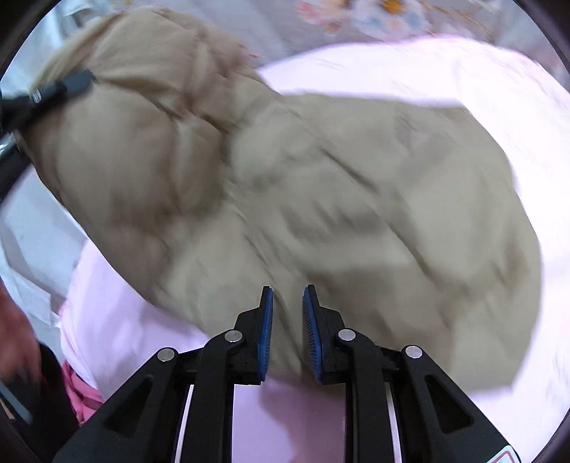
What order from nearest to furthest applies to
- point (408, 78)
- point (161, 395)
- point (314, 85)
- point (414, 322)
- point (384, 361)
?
point (161, 395) → point (384, 361) → point (414, 322) → point (408, 78) → point (314, 85)

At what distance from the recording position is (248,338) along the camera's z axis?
7.7 cm

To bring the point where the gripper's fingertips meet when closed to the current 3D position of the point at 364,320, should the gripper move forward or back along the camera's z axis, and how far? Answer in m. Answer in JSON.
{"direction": "back", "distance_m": 0.021}

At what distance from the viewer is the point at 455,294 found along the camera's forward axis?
10.2 cm

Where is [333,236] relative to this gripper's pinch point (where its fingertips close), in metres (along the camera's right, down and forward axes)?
(0.029, -0.039, 0.013)

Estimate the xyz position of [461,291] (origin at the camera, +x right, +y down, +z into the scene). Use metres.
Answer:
(0.108, 0.032, 0.101)

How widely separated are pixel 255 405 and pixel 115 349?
9.76 inches

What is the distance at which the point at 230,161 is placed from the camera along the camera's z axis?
21.0 cm

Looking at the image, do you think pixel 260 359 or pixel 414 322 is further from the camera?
pixel 414 322

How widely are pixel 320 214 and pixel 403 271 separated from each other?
0.067m

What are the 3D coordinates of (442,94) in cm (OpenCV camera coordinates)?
(25.6, -23.7, 23.3)

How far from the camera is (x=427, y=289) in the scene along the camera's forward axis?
109 millimetres

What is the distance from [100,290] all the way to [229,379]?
0.449 m

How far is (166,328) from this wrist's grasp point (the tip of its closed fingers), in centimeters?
17.1

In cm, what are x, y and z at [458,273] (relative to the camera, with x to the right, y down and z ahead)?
(10.8, 2.1, 10.6)

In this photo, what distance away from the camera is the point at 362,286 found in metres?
0.119

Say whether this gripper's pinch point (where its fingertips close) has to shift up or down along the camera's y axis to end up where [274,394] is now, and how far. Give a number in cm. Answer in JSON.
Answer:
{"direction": "down", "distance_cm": 8.0}

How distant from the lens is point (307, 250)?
0.464 ft

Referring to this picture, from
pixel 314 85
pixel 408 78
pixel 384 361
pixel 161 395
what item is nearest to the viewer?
pixel 161 395

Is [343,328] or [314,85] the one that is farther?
[314,85]

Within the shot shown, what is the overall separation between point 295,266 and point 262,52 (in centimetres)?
70.8

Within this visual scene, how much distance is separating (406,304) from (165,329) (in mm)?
236

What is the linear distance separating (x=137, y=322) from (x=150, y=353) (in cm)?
5.5

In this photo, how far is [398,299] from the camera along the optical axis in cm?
10.9

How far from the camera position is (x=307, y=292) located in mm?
112

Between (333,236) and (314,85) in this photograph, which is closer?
(333,236)

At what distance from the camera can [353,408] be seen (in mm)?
44
